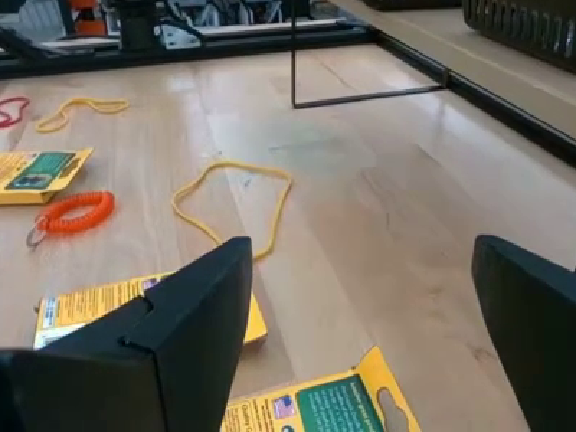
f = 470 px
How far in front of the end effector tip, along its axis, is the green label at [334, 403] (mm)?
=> 72
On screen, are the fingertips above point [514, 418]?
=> yes
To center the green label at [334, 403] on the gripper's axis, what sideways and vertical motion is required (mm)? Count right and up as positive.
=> [-2, -120]
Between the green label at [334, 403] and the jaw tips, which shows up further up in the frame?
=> the jaw tips
